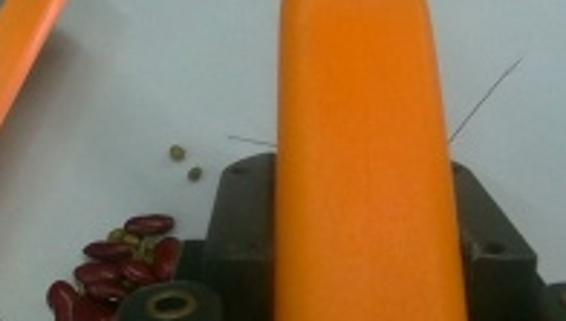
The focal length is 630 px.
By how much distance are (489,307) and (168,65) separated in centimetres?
17.4

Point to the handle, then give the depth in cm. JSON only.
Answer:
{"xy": [365, 183], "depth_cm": 8.1}

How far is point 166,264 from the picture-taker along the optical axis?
7.04 inches

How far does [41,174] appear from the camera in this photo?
20.3 cm

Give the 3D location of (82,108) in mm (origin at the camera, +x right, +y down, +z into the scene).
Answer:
(-70, -18, 218)

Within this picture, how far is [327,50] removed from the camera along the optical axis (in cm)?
9.1

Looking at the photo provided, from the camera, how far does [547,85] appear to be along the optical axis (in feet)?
0.733

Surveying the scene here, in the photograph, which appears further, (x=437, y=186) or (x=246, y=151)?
(x=246, y=151)

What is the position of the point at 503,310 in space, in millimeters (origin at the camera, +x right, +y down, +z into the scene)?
(27, 19, 78)

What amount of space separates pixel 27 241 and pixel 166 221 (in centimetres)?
4.3

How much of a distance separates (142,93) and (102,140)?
23mm

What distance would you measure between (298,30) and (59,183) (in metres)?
0.133

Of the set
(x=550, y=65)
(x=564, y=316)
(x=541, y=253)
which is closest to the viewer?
(x=564, y=316)

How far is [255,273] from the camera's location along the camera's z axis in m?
0.078

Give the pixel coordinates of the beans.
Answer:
[114,287]

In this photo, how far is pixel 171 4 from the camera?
247 mm

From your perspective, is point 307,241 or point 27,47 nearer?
point 307,241

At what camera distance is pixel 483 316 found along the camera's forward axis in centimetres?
7.8

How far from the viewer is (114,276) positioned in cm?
17.8
